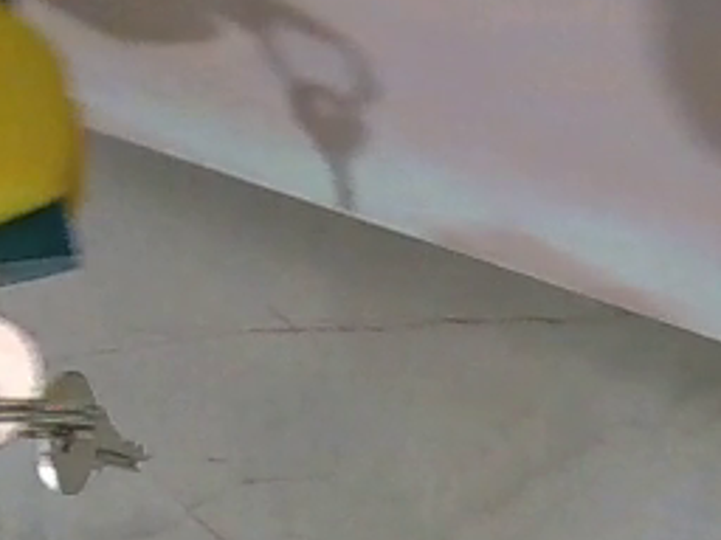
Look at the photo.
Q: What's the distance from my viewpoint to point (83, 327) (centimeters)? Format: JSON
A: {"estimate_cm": 22.9}
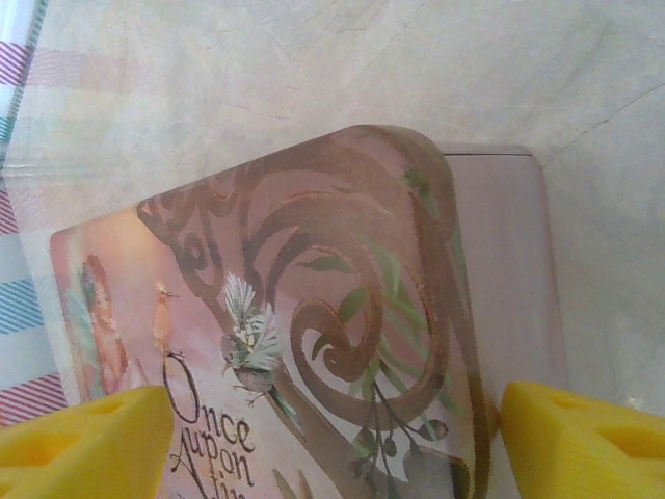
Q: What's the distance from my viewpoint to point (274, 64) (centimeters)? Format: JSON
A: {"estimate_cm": 20.4}
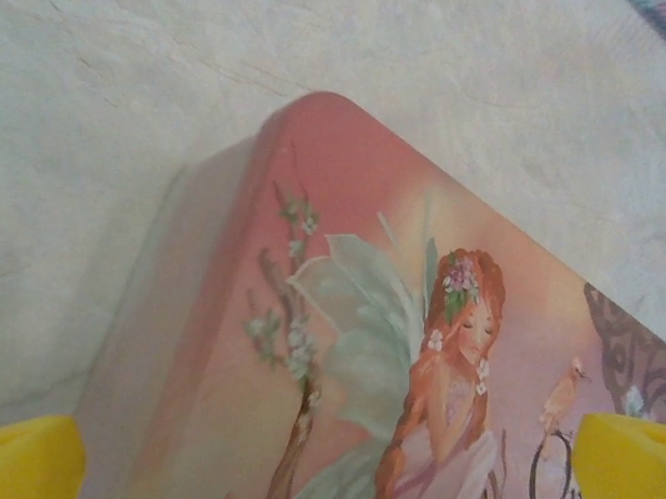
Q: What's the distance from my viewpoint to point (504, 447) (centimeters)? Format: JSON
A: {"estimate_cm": 14.5}
